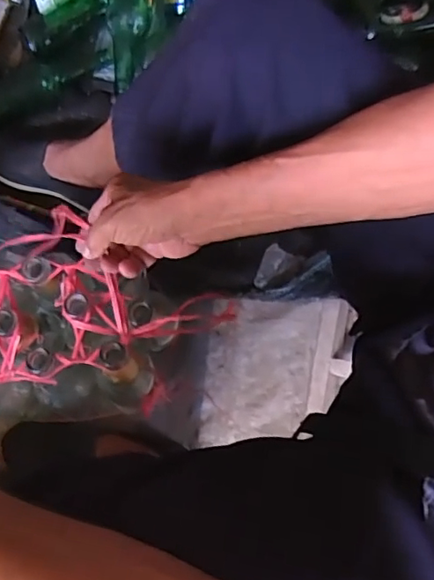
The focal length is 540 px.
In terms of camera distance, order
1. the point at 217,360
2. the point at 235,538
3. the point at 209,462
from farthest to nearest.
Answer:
the point at 217,360, the point at 209,462, the point at 235,538

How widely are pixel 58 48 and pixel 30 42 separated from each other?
0.139 feet

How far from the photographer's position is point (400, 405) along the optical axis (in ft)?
1.32

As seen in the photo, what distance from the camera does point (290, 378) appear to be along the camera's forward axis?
77.4cm

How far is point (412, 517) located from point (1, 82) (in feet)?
2.52

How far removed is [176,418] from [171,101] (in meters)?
0.43

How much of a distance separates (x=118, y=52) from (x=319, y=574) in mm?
747

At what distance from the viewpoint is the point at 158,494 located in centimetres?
34.2

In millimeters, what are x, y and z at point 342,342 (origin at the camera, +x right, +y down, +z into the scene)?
(172, 72, 768)

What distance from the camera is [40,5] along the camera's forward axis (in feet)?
2.64

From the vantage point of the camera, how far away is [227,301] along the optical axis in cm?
78.7

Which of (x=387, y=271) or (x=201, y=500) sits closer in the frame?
(x=201, y=500)

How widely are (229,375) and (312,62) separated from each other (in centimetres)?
47.2

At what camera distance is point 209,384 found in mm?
760

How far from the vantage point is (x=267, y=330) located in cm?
78.2

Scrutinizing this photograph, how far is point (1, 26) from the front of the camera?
0.82 metres

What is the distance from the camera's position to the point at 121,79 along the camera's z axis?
83.5 cm

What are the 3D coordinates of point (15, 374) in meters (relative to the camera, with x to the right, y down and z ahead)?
(-0.194, 0.081, 0.503)

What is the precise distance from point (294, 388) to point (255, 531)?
1.463 ft

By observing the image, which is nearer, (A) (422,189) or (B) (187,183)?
(A) (422,189)

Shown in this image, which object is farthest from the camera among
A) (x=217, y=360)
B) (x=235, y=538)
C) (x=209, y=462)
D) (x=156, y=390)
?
(x=217, y=360)

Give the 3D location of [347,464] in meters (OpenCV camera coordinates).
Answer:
(0.087, 0.118, 0.376)

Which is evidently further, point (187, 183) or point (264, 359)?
point (264, 359)
